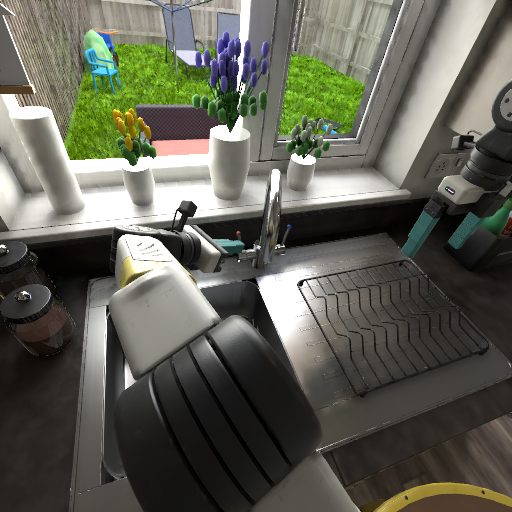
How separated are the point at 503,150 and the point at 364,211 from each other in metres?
0.54

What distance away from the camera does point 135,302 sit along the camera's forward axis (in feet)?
0.77

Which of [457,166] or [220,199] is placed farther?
[457,166]

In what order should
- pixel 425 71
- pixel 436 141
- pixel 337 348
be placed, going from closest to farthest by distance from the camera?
pixel 337 348 < pixel 425 71 < pixel 436 141

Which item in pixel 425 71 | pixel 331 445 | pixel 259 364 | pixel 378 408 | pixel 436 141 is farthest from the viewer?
pixel 436 141

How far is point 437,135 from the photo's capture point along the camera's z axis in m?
0.84

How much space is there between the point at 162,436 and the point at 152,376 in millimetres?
44

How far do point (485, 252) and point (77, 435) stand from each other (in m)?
1.09

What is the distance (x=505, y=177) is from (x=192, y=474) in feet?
1.80

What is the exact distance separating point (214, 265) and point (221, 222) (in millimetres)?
269

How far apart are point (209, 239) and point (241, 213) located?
20.5 cm

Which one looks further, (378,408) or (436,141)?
(436,141)

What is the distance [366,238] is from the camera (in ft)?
3.18

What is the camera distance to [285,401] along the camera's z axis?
15.6cm

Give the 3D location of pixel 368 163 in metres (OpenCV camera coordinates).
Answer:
(0.400, -0.329, 1.028)

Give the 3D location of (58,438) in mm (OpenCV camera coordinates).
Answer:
(-337, 311, 492)

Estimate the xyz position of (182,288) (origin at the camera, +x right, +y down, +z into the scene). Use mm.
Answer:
(-60, 26, 234)

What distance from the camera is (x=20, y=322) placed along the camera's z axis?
509mm

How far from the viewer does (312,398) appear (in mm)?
580

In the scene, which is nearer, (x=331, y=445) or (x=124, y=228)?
(x=124, y=228)

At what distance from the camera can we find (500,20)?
2.144ft

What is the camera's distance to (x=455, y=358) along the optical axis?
679mm

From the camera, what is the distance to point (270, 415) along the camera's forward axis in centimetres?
15.3
